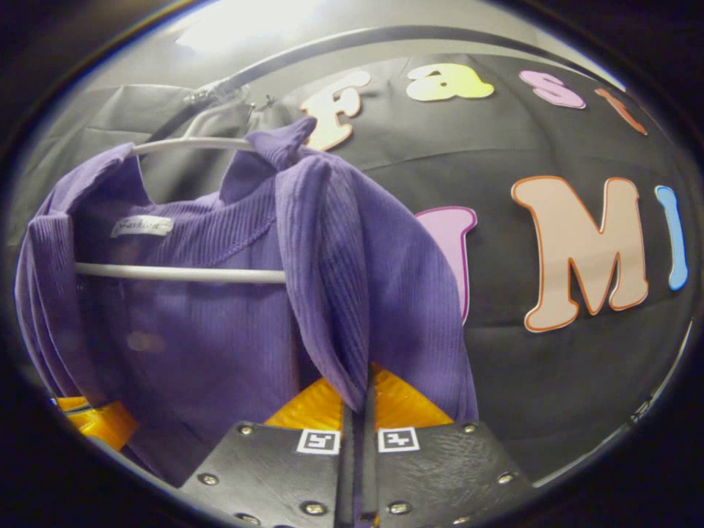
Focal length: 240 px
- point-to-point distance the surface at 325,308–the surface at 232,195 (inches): 3.8
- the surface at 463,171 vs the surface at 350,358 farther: surface at 463,171
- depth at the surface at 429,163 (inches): 15.7
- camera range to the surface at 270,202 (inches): 4.8
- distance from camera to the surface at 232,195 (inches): 4.9
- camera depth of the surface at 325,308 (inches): 4.0
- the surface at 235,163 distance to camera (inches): 4.7
